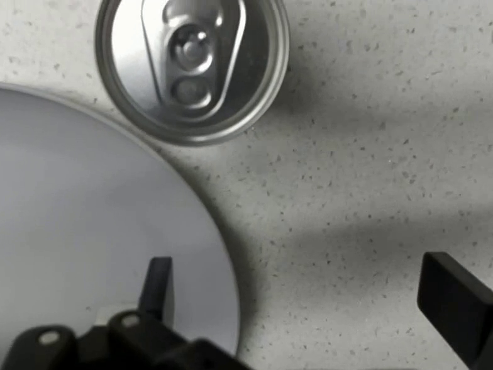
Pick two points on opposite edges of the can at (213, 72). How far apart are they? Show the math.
True size ~ 5.3 cm
Edges: (99, 72), (285, 72)
Size in the image = 285 - 99 = 186 px
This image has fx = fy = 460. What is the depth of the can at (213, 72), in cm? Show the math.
Distance from the camera = focal length * true size / size in the image = 460 * 5.3 / 186 = 13.1 cm
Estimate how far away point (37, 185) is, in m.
0.245
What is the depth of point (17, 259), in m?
0.262
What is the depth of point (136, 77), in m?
0.129
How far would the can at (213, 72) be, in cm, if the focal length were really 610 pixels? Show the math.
Distance from the camera = focal length * true size / size in the image = 610 * 5.3 / 186 = 17.4 cm
